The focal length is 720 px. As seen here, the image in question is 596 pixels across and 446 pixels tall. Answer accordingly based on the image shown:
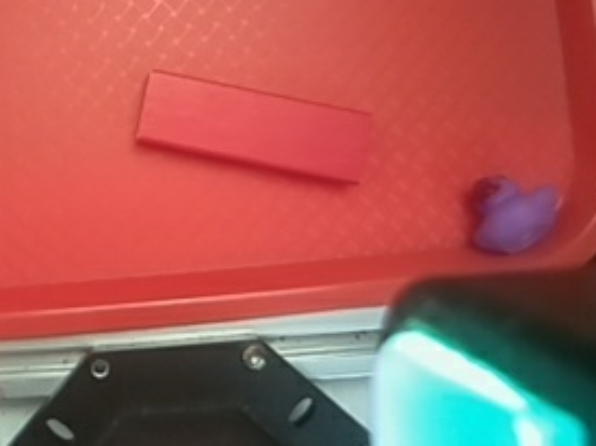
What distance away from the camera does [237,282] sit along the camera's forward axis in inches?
11.76

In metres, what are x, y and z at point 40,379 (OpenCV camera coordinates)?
(-0.103, 0.066, 0.287)

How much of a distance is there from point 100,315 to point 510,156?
0.186 m

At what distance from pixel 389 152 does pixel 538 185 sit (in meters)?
0.067

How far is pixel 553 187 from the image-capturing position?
0.314 meters

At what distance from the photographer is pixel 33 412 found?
0.288 metres

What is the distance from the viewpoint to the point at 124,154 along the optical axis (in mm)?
290

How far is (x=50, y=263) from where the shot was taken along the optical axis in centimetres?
28.5

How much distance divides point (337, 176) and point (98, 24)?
0.117 meters

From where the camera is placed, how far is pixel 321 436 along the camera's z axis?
29.2cm

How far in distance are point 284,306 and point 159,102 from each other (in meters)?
0.096

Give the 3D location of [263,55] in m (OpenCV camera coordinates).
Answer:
(-0.013, -0.070, 0.302)

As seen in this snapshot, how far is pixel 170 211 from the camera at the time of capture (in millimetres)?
296

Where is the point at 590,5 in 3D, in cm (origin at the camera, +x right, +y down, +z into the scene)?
(12.4, -9.1, 32.0)

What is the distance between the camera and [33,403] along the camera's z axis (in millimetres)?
288

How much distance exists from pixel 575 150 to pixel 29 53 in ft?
0.782

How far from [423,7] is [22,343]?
0.222 m

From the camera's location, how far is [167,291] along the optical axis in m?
0.291
